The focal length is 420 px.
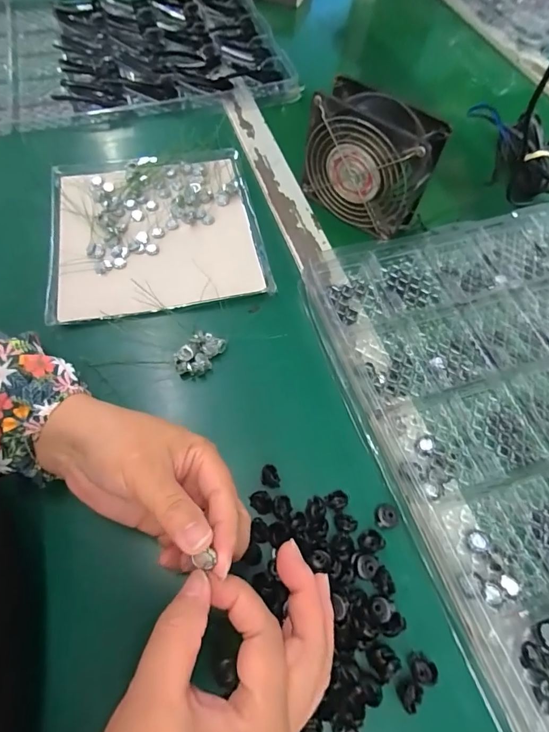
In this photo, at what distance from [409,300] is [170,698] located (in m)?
0.328

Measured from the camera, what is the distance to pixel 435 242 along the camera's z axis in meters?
0.415

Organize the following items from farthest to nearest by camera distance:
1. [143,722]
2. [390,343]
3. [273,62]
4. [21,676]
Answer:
1. [273,62]
2. [390,343]
3. [21,676]
4. [143,722]

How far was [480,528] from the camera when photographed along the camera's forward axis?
0.307 m

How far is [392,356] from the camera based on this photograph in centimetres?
35.7

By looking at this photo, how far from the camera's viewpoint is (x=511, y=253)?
1.412ft

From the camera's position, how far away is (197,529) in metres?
0.204

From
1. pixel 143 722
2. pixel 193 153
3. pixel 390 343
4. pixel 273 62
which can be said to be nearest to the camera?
pixel 143 722

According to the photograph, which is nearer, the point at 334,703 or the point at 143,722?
the point at 143,722

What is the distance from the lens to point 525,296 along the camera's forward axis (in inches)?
15.76

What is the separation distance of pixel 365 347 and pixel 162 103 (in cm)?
40.3

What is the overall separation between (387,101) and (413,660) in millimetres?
425

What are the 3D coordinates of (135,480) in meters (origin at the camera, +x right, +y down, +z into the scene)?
(-0.072, 0.058, 0.215)

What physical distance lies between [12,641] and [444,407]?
13.08 inches

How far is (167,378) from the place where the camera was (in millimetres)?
352

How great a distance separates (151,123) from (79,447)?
17.73 inches

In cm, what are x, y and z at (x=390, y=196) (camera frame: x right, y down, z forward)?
(10.8, -16.2, 39.2)

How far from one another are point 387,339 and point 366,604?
7.65 inches

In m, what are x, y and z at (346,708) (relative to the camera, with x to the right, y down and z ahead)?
(0.040, 0.195, 0.260)

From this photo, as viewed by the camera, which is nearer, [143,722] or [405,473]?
[143,722]

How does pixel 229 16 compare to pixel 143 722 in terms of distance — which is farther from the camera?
pixel 229 16

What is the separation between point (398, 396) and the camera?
0.341m

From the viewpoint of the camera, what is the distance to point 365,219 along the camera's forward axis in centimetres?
43.4
